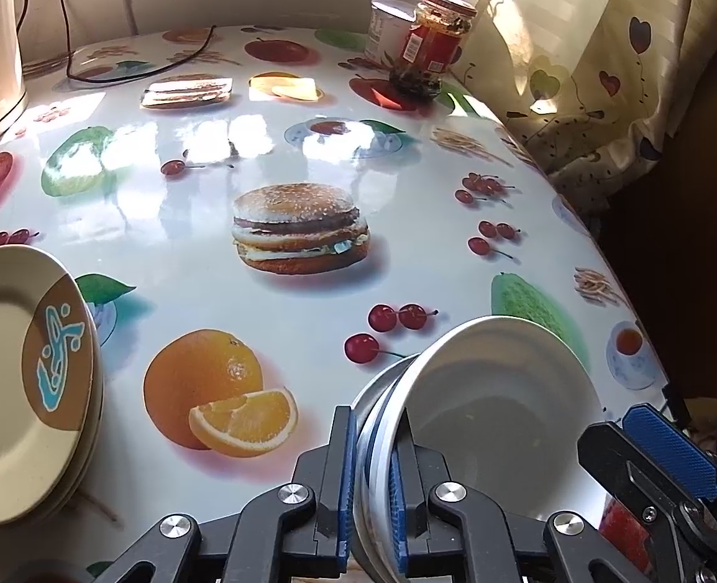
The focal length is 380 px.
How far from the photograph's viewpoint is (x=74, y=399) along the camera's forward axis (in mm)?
130

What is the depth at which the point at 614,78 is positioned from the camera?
1.651 feet

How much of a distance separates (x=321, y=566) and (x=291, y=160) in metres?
0.286

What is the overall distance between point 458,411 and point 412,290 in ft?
0.410

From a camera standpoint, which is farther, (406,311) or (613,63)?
(613,63)

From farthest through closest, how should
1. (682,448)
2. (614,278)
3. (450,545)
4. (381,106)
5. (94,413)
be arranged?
1. (381,106)
2. (614,278)
3. (94,413)
4. (682,448)
5. (450,545)

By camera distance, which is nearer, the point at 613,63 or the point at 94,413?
the point at 94,413

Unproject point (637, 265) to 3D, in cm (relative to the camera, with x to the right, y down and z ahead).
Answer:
(73.8, -8.6, 81.5)

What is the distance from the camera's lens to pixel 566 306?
0.943 feet

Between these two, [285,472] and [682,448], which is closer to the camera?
[682,448]

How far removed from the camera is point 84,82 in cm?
30.1

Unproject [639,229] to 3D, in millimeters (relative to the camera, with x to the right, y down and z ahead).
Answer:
(734, -179, 796)

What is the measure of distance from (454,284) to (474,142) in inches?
8.64

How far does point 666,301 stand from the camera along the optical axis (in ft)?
2.462

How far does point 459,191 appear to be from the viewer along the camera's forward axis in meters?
0.330

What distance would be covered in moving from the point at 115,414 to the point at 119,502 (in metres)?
0.045

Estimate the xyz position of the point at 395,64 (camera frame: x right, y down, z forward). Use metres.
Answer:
(0.043, -0.275, 0.401)

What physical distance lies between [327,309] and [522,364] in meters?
0.123

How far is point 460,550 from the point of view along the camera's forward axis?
59 mm

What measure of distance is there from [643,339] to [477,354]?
11.55 inches

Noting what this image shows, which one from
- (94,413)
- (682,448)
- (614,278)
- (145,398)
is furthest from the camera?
(614,278)

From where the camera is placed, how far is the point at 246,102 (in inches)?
12.91

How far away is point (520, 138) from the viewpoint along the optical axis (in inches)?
21.83
